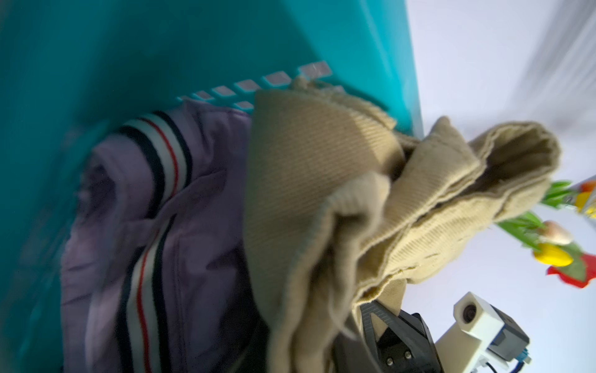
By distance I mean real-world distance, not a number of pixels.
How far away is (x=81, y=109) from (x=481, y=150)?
0.128m

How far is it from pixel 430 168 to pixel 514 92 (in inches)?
16.18

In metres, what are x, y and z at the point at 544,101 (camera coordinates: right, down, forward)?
(0.382, -0.119, 0.322)

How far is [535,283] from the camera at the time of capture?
0.537 meters

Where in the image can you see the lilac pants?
(193, 226)

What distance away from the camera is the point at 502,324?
0.542ft

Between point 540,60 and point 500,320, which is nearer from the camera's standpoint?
point 500,320

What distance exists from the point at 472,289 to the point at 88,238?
0.825 meters

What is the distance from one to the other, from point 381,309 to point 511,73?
352 millimetres

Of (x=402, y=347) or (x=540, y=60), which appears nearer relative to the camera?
(x=402, y=347)

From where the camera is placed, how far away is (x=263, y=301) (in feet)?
0.207

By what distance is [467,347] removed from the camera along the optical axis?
0.599 feet

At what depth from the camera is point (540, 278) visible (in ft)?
1.751

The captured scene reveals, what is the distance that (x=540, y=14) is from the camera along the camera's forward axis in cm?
20.9

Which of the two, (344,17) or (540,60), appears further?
(540,60)

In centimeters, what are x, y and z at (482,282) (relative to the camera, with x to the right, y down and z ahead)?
(52.3, 26.1, 59.0)

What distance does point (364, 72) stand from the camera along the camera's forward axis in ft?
0.226

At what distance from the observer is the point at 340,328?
0.204ft
